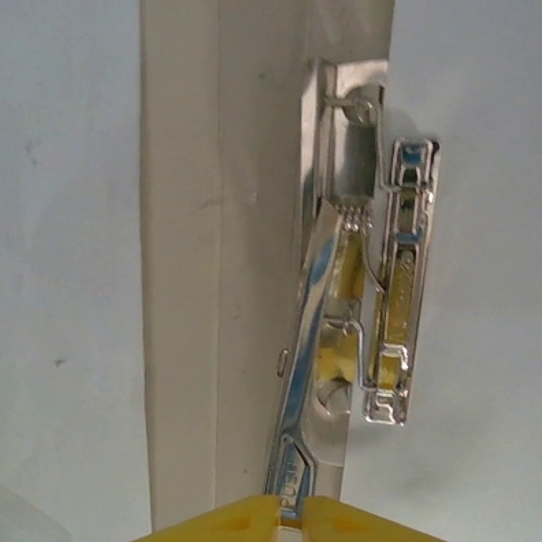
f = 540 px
Prompt: If objects in the photo were listed from top to bottom, which of the open folder located at (179,205) or the metal clip located at (377,315) would come later?
A) the metal clip
B) the open folder
Response: A) the metal clip

Prompt: If the image were flipped horizontally, which would be further left, the metal clip located at (377,315) or the open folder located at (179,205)?
A) the metal clip
B) the open folder
Response: A) the metal clip

Prompt: If we want the metal clip located at (377,315) and the open folder located at (179,205) less likely to touch, which way should the metal clip located at (377,315) be nudged sideways in the picture, left or right?
A) right
B) left
Response: A) right

Prompt: Which of the open folder located at (179,205) or the metal clip located at (377,315) sits with a smaller gap to the image's upper border?
A) the metal clip
B) the open folder
Response: B) the open folder

